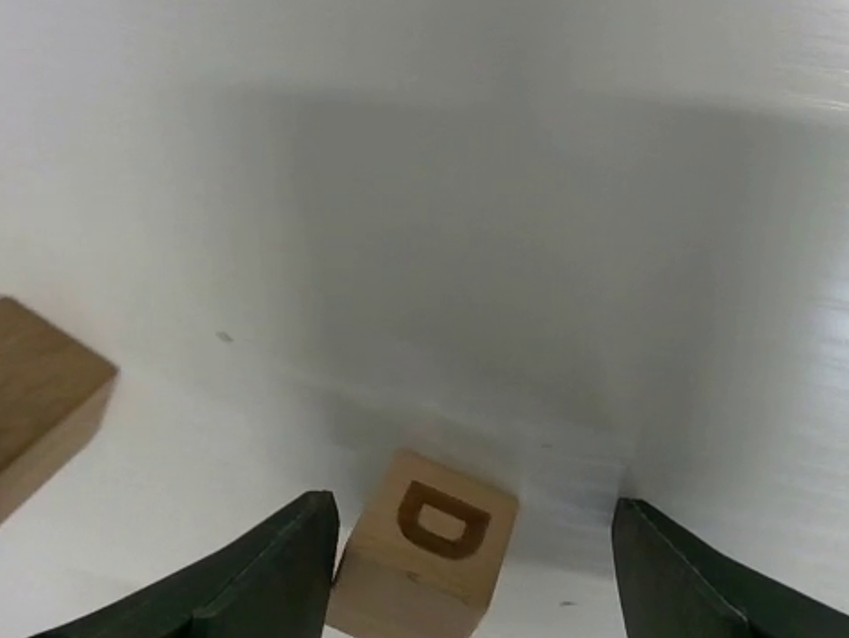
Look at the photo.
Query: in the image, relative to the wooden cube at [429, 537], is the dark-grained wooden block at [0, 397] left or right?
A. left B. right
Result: A
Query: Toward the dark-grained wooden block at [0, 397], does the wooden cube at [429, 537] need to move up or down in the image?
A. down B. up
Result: B
